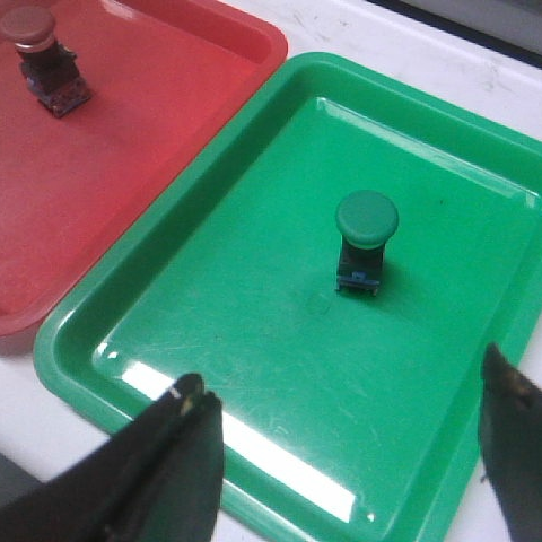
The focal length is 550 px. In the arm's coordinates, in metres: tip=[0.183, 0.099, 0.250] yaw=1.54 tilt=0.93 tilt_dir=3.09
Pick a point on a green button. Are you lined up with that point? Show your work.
Green button: pixel (366, 215)
Going straight down, the gripper lands at: (339, 538)
Error right in the picture ≈ 0.017 m
Error up in the picture ≈ 0.161 m
Picture right, in the arm's axes = (cos(yaw), sin(yaw)) = (cos(1.54), sin(1.54)) = (0.031, 1.000)
Picture up, in the arm's axes = (-sin(yaw), cos(yaw)) = (-1.000, 0.031)
Move = error right × picture right + error up × picture up = 0.017 × (0.031, 1.000) + 0.161 × (-1.000, 0.031) = (-0.160, 0.022) m
Goal = tip + move = (0.183, 0.099) + (-0.160, 0.022) = (0.023, 0.121) m
Length of the move = √((-0.160)² + 0.022²) = 0.162 m
Lined up (within 0.02 m)? 0.162 ≥ 0.02, so no
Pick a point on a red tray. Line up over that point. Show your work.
Red tray: pixel (171, 68)
Going straight down, the gripper lands at: (339, 538)
Error right in the picture ≈ -0.142 m
Error up in the picture ≈ 0.364 m
Picture right, in the arm's axes = (cos(yaw), sin(yaw)) = (cos(1.54), sin(1.54)) = (0.031, 1.000)
Picture up, in the arm's axes = (-sin(yaw), cos(yaw)) = (-1.000, 0.031)
Move = error right × picture right + error up × picture up = -0.142 × (0.031, 1.000) + 0.364 × (-1.000, 0.031) = (-0.368, -0.131) m
Goal = tip + move = (0.183, 0.099) + (-0.368, -0.131) = (-0.185, -0.032) m
Length of the move = √((-0.368)² + (-0.131)²) = 0.391 m
Lined up to begin with (within 0.02 m)? 0.391 ≥ 0.02, so no
